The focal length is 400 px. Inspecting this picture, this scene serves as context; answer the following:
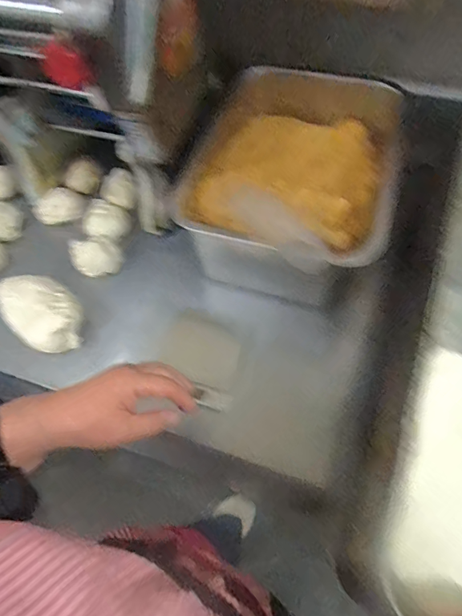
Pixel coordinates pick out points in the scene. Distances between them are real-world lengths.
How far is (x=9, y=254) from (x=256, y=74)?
50.0 cm

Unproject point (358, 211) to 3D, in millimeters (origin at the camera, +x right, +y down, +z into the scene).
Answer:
(166, -126, 525)

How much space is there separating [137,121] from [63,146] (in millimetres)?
263

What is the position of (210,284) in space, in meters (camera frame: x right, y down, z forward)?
(-0.033, -0.036, 0.635)

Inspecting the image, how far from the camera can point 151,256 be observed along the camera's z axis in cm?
64.4

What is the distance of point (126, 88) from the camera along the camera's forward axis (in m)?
0.43

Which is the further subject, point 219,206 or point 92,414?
point 219,206

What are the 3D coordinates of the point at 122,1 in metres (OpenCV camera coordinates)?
(-0.105, -0.297, 0.390)

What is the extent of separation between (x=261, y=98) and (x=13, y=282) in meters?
0.48

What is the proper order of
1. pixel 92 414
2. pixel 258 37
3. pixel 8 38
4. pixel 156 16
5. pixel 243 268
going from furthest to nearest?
1. pixel 258 37
2. pixel 243 268
3. pixel 8 38
4. pixel 156 16
5. pixel 92 414

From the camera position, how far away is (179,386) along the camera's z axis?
378 millimetres

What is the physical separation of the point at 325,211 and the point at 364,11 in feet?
1.31

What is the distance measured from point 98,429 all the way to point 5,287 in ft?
1.16

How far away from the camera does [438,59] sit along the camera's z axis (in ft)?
2.34

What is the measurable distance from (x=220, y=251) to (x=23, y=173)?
0.38 metres

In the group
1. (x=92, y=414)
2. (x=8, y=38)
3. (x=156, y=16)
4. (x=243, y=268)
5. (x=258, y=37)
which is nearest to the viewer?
(x=92, y=414)

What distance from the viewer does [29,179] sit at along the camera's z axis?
699 millimetres

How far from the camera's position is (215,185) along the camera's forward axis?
20.32 inches

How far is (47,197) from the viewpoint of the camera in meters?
0.69

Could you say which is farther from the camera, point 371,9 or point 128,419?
point 371,9

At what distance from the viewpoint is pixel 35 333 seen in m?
0.56

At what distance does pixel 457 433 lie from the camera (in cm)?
35.2

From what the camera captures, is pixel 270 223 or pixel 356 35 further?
pixel 356 35
